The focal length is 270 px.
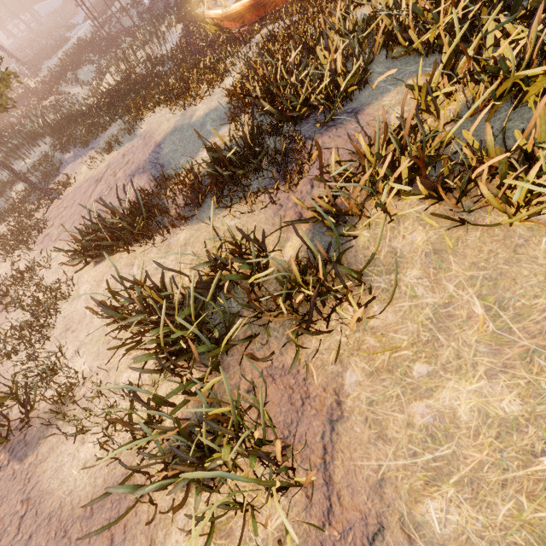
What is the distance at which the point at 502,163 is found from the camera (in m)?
3.41

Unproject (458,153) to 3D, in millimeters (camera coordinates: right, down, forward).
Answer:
(3003, -1926, 4418)

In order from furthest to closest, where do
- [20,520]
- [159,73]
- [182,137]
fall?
1. [159,73]
2. [182,137]
3. [20,520]

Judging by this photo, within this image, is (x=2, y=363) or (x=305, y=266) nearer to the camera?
(x=305, y=266)

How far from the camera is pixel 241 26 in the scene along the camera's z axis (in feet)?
45.3

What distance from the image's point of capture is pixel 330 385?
3623 mm

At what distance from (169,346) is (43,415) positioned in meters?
3.13

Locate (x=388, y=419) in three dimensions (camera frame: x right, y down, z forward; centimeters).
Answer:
(135, 171, 318)

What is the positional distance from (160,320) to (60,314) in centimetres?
424

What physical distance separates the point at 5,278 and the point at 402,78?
39.8 feet

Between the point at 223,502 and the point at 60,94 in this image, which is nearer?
the point at 223,502

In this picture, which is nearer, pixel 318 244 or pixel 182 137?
pixel 318 244

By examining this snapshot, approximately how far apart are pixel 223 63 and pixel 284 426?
11.6 metres

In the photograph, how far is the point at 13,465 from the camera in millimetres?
4730

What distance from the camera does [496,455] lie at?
2.68 m

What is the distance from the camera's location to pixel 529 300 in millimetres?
3168

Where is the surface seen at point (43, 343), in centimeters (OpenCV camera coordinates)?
(-539, 165, 640)

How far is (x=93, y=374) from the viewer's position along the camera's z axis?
17.9ft

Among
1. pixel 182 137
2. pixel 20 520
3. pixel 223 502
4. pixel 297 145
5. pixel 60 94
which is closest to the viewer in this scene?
pixel 223 502

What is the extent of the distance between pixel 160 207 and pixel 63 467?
546 centimetres

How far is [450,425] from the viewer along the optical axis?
9.63ft

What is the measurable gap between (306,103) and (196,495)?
7.84m

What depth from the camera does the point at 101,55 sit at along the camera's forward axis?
26469mm
